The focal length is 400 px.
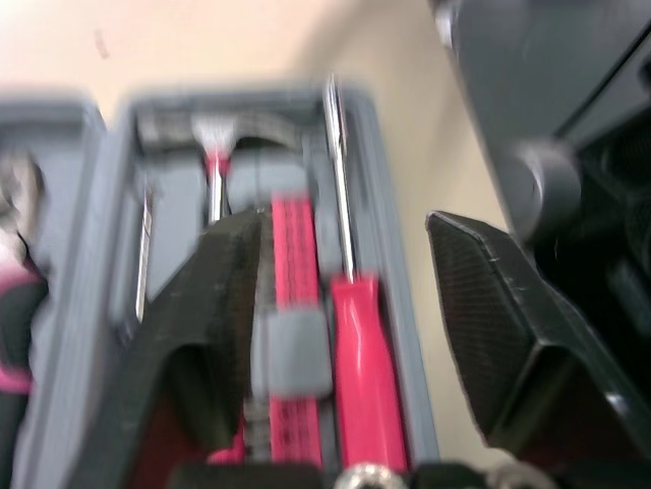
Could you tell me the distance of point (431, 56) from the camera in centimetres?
23.3

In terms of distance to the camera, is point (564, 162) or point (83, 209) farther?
point (564, 162)

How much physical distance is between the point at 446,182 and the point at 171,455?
161mm

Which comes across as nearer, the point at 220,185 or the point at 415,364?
the point at 415,364

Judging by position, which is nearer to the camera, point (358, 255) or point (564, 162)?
point (358, 255)

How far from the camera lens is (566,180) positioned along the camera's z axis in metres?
0.312

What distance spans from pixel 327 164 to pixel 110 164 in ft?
0.322

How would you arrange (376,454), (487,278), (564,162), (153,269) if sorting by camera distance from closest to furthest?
(487,278), (376,454), (153,269), (564,162)

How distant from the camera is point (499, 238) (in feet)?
0.244

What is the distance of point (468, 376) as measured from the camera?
3.08 inches

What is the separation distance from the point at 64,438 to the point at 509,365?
0.458ft

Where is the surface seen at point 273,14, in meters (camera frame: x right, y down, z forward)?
(-0.034, -0.149, 0.256)

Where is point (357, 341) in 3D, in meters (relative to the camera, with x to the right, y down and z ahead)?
(0.011, 0.033, 0.132)

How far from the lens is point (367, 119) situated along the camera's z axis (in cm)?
18.1

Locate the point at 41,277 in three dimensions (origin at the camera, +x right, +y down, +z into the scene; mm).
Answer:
(-109, 13, 150)

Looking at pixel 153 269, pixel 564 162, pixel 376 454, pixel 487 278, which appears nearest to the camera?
pixel 487 278

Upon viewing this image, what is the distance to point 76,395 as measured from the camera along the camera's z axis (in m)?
0.133

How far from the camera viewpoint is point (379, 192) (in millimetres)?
162

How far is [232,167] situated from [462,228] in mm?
124

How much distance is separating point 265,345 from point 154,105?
12.2cm

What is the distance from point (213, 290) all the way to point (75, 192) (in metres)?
0.145

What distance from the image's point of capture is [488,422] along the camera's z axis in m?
0.069

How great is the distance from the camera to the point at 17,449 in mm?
130
